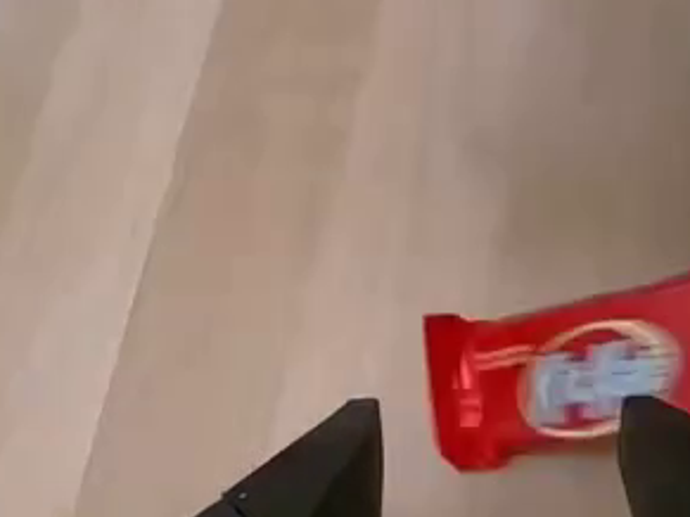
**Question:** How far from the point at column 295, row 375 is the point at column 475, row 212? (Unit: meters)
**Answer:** 0.061 meters

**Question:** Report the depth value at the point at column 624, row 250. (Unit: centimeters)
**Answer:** 18.2 centimeters

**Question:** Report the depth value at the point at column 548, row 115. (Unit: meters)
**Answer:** 0.196 meters

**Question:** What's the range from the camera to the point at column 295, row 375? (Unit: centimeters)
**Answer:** 19.3 centimeters

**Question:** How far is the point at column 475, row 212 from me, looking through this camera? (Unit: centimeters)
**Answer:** 19.4 centimeters

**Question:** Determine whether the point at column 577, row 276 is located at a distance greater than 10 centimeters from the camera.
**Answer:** yes

